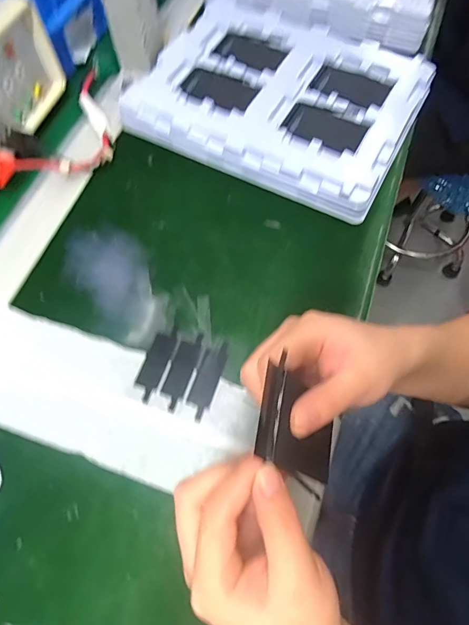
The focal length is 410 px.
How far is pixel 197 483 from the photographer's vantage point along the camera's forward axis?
206mm

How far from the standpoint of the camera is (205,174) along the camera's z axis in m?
0.428

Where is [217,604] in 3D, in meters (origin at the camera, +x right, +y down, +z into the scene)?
(-0.008, 0.130, 0.179)

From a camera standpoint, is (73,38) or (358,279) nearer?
(358,279)

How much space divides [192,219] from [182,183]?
0.156ft

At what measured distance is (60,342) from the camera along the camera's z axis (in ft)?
1.147

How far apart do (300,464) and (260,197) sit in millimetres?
267

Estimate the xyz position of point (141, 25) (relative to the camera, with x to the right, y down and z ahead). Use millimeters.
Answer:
(-96, -296, 433)

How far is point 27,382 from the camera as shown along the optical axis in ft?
1.097

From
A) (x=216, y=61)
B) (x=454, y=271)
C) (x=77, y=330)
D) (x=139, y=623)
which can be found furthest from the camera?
(x=454, y=271)

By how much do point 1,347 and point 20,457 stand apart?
95mm

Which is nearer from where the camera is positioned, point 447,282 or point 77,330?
point 77,330

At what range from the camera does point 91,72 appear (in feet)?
1.531

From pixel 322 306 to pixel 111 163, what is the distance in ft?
0.852

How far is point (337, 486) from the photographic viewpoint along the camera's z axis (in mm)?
517

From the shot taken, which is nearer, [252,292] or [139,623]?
[139,623]

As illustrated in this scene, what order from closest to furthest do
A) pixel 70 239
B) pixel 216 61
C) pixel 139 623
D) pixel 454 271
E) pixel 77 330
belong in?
pixel 139 623 → pixel 77 330 → pixel 70 239 → pixel 216 61 → pixel 454 271

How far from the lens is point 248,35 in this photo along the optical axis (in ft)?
1.568

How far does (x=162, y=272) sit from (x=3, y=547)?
0.238 m

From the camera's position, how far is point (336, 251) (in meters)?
0.381

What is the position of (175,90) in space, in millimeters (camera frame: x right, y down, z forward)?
(-61, -233, 438)

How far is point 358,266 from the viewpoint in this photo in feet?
1.219

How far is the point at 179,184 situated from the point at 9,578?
35.2 cm
